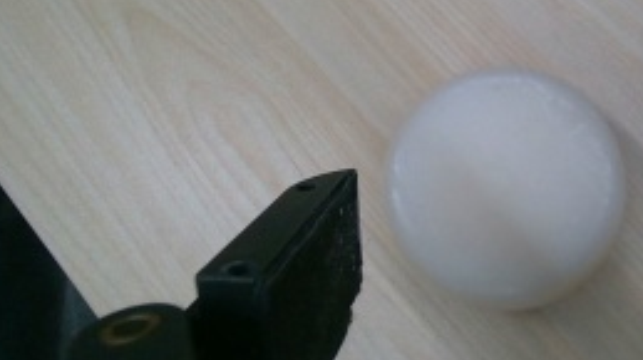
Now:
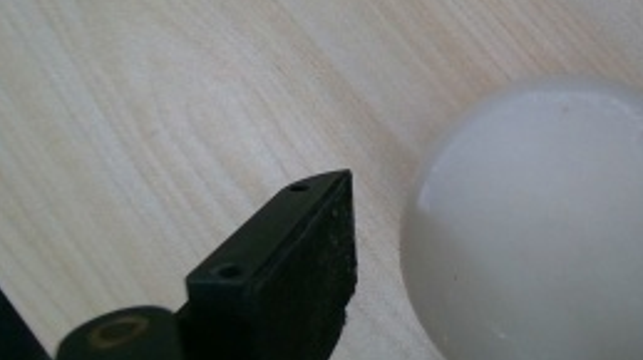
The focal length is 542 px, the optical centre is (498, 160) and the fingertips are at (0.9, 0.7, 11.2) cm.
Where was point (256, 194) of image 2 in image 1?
[271, 181]
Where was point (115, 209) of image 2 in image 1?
[156, 197]
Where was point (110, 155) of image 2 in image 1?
[154, 155]
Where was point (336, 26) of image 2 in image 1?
[332, 51]
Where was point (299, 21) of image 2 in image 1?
[304, 48]
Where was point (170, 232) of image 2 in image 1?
[201, 214]
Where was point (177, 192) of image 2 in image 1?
[207, 182]
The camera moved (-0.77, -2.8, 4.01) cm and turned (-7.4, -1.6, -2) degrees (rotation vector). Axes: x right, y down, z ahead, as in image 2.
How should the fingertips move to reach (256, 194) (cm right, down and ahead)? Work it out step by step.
Same point in image 1: (271, 181)
Lens distortion: small
With the camera's turn undone = (271, 181) rotated by (7.4, 1.6, 2) degrees = (288, 103)
Parallax in y = 103 - 194 = -91 px
Pixels from centre = 103 - 160 = -57 px
Depth = (focal length · move down - pixels from centre · move ahead) / parallax = (542 · (-2.8) - (-57) · 4.01) / (-91) = (-1517.6 - (-228.57)) / (-91) = -1289.03 / (-91) = 14.2 cm
Right of the camera = (x - centre x) · depth / focal length = (256 - 498) · 14.2 / 542 = -6.3 cm
Down from the camera = (y - centre y) · depth / focal length = (194 - 160) · 14.2 / 542 = 0.9 cm
From the fingertips = (right, down, depth) - fingertips = (-6.3, 0.9, 14.2) - (0.9, 0.7, 11.2) = (-7.2, 0.2, 3.0) cm
Would the fingertips close on that exact spot? no
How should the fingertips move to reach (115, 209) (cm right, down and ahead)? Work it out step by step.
Same point in image 1: (156, 197)
Lens distortion: small
With the camera's turn undone = (156, 197) rotated by (7.4, 1.6, 2) degrees = (177, 115)
Parallax in y = 115 - 209 = -94 px
Pixels from centre = 115 - 160 = -45 px
Depth = (focal length · move down - pixels from centre · move ahead) / parallax = (542 · (-2.8) - (-45) · 4.01) / (-94) = (-1517.6 - (-180.45)) / (-94) = -1337.15 / (-94) = 14.2 cm
Right of the camera = (x - centre x) · depth / focal length = (115 - 498) · 14.2 / 542 = -10.0 cm
Down from the camera = (y - centre y) · depth / focal length = (209 - 160) · 14.2 / 542 = 1.3 cm
From the fingertips = (right, down, depth) - fingertips = (-10.0, 1.3, 14.2) - (0.9, 0.7, 11.2) = (-10.9, 0.6, 3.0) cm
Would the fingertips close on that exact spot? no
